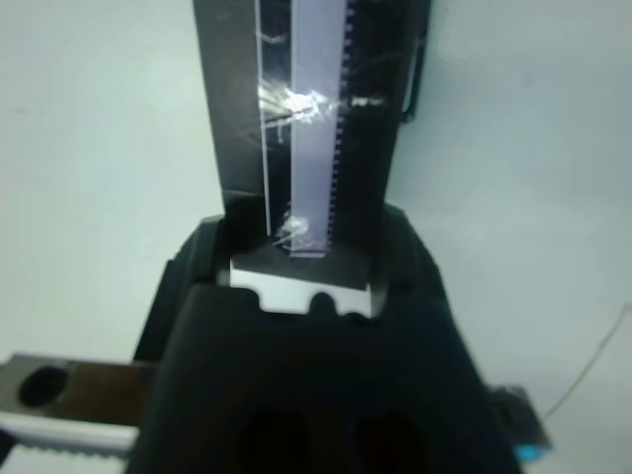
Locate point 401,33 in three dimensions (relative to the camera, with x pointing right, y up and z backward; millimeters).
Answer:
(24, 48, -67)

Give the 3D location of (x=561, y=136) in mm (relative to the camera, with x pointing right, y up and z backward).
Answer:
(134, 52, -147)

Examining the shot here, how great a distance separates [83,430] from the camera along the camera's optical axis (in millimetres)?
48

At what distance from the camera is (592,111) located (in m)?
0.141

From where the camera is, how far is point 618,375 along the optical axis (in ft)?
0.572

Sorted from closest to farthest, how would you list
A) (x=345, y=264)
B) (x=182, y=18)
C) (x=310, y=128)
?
1. (x=310, y=128)
2. (x=345, y=264)
3. (x=182, y=18)

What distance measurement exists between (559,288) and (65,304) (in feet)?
1.062

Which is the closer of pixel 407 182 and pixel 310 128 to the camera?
pixel 310 128

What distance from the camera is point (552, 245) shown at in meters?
0.160

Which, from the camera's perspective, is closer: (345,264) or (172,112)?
(345,264)

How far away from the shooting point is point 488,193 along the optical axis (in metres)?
0.158

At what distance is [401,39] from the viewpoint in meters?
0.068

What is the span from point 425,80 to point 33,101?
0.759ft

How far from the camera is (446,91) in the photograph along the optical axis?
0.488 feet

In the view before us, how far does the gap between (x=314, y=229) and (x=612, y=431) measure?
264 millimetres

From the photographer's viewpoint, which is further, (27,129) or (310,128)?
(27,129)

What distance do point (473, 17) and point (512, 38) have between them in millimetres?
21

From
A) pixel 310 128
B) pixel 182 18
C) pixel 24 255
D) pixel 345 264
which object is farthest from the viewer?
pixel 24 255

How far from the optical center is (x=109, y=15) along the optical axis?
15.9 centimetres

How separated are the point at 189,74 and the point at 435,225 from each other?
16.3 centimetres

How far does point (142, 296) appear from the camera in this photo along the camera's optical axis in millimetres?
202

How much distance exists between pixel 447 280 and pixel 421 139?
8.3 centimetres

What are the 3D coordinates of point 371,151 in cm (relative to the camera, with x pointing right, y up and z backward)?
(2.1, 2.5, -8.2)
